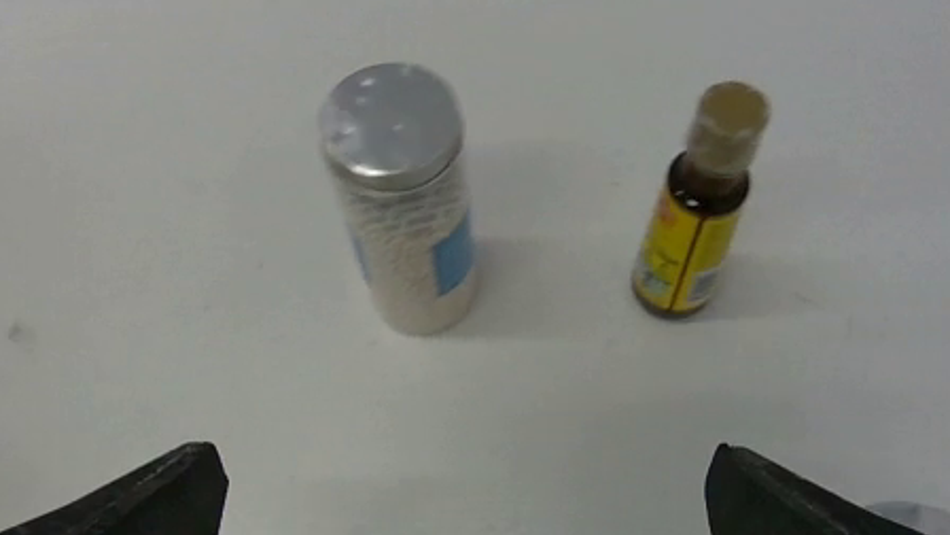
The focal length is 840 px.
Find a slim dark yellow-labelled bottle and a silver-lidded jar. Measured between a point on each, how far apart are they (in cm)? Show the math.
Slim dark yellow-labelled bottle: at (705, 194), depth ≈ 35.4 cm
Silver-lidded jar: at (389, 119), depth ≈ 33.1 cm
Gap across the image ≈ 13.4 cm
Depth gap = 35.4 - 33.1 = 2.3 cm
Distance = sqrt(gap across the image^2 + depth gap^2) = sqrt(13.4^2 + 2.3^2) = 13.6 cm
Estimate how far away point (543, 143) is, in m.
0.501
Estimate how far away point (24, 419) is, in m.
0.448
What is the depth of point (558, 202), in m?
0.483
